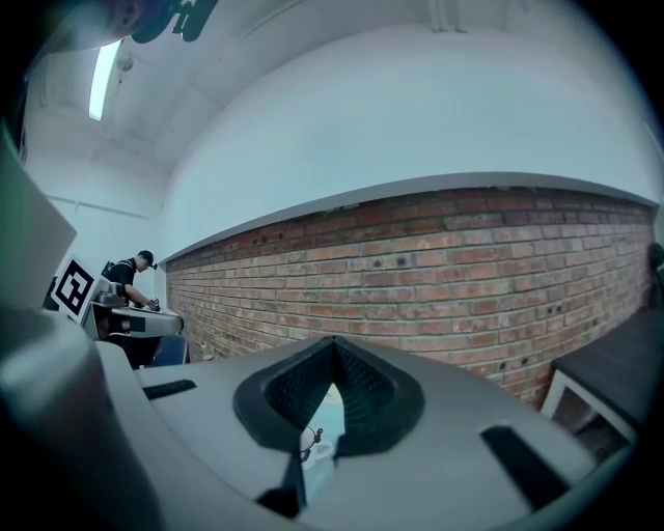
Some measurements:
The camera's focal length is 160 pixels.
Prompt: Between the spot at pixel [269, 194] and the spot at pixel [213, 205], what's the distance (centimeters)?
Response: 53.3

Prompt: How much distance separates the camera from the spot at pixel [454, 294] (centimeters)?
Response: 42.9

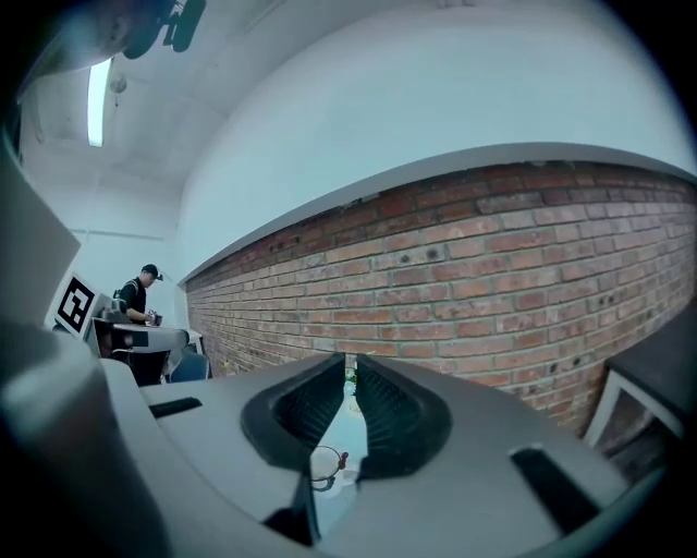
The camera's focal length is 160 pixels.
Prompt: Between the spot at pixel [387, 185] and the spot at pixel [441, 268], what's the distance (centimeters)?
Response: 29.7

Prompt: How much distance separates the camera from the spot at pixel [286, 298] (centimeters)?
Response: 73.8

